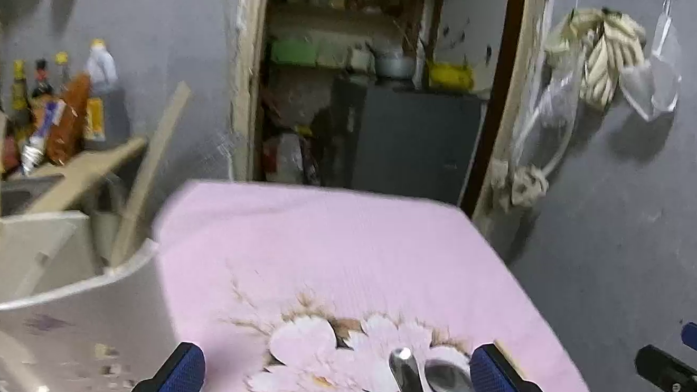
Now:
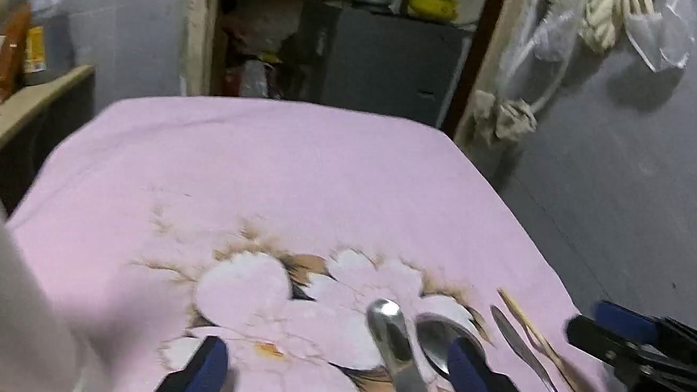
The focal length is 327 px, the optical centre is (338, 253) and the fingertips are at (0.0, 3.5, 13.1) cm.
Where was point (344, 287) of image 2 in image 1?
[373, 340]
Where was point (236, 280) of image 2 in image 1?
[298, 335]
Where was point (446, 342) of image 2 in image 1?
[449, 378]
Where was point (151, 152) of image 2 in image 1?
[224, 236]
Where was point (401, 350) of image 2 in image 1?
[412, 382]
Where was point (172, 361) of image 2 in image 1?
[253, 387]
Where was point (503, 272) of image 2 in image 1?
[499, 326]
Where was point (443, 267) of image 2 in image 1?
[448, 325]
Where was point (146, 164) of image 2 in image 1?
[220, 245]
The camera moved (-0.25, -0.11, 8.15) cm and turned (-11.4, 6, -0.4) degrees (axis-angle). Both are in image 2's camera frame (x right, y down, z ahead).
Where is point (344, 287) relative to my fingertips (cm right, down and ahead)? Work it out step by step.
Match in image 1: (373, 340)
Lens distortion: too large to triangulate
Depth ≈ 18.6 cm
Right of the camera = (x - centre x) * depth / focal length = (344 - 338) * 18.6 / 327 = 0.3 cm
Down from the camera = (y - centre y) * depth / focal length = (287 - 253) * 18.6 / 327 = 1.9 cm
Offset = (right, down, depth) - fingertips = (0.3, 1.9, 18.6) - (0.0, 3.5, 13.1) = (0.3, -1.6, 5.5) cm
Between the fingers? no
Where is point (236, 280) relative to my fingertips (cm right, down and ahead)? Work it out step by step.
Match in image 1: (298, 335)
Lens distortion: too large to triangulate
Depth ≈ 17.1 cm
Right of the camera ≈ -5.6 cm
Down from the camera ≈ 1.5 cm
Offset = (right, down, depth) - fingertips = (-5.6, 1.5, 17.1) - (0.0, 3.5, 13.1) = (-5.6, -2.0, 4.0) cm
Between the fingers? no
